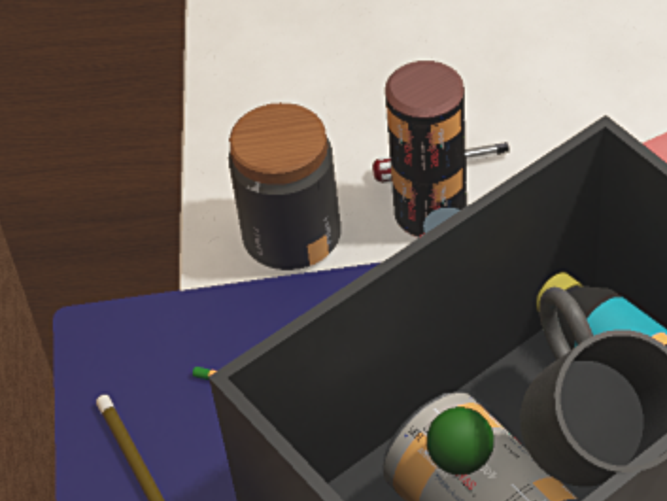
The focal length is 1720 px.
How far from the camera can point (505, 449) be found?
1023 millimetres

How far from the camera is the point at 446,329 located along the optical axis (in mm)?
1078

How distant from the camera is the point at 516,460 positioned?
3.338 ft

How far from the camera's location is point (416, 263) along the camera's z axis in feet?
3.305

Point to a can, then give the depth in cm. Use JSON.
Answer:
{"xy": [480, 498], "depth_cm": 100.3}

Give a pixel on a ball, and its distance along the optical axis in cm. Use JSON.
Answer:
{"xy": [460, 441], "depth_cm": 98.3}

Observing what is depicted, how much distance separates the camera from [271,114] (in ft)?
3.837

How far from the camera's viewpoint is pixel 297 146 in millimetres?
1149
